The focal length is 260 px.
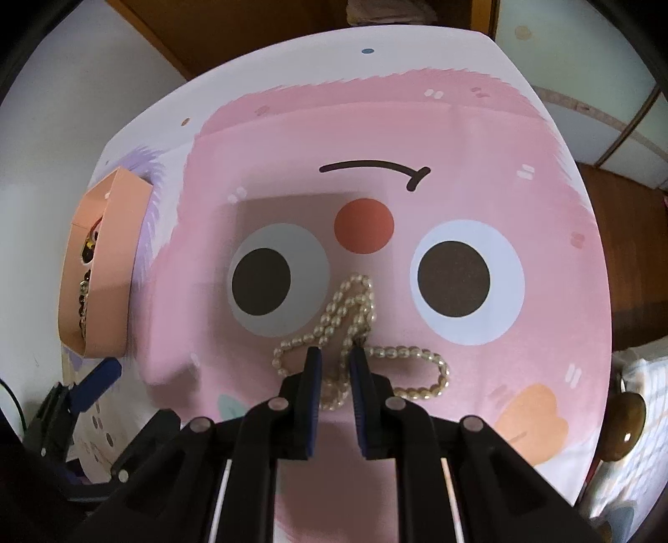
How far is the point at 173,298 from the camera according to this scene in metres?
0.166

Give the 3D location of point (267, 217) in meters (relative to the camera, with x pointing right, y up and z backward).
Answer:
(-0.043, 0.045, -0.156)

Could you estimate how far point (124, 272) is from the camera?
0.571 feet

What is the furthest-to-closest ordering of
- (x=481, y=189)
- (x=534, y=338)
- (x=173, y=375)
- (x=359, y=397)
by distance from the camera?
(x=173, y=375) > (x=481, y=189) > (x=534, y=338) > (x=359, y=397)

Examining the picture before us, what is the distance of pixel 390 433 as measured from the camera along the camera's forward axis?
7.1 centimetres

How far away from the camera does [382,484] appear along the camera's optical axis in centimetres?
11.3

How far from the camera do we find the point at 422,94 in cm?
14.8

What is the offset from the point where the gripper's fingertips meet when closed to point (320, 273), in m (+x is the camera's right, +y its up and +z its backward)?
(-0.009, 0.044, -0.013)

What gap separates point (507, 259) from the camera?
119mm

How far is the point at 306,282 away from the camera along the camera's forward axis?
0.143m

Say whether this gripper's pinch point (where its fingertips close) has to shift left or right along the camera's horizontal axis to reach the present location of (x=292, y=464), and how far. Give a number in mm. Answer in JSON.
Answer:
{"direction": "left", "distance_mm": 27}

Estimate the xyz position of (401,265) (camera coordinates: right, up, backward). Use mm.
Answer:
(35, 12, -133)

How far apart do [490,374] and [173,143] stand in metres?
0.344

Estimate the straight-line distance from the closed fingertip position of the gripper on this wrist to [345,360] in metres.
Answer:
0.005

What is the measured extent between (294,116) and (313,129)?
26 mm

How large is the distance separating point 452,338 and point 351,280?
0.204 feet

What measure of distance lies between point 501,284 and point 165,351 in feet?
0.753

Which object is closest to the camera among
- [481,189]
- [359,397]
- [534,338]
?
[359,397]

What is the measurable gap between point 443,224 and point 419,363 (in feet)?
0.249

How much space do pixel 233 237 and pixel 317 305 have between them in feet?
0.249

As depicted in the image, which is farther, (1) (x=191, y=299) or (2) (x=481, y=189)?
(1) (x=191, y=299)

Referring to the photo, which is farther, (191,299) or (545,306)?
(191,299)

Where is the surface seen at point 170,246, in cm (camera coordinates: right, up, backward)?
(-13.4, 3.4, -17.5)

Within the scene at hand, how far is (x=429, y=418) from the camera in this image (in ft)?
0.229

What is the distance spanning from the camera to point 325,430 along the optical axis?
12.6 centimetres

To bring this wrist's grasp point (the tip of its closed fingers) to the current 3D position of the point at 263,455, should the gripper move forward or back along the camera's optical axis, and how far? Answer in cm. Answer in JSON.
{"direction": "back", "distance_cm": 7.3}
